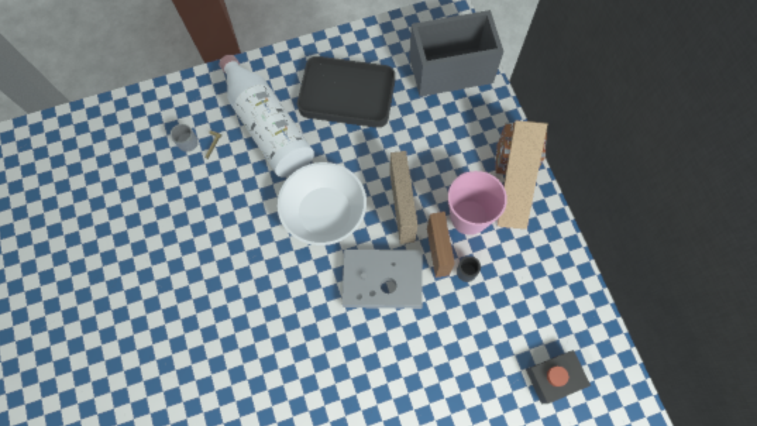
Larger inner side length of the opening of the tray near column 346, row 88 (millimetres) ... 149
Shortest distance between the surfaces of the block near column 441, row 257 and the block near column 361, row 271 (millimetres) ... 15
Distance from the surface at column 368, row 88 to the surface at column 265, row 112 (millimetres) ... 192
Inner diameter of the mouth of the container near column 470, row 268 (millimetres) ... 27
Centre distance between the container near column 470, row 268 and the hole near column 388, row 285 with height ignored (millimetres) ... 125
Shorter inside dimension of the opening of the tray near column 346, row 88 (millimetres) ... 105
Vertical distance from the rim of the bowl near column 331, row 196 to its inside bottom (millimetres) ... 34
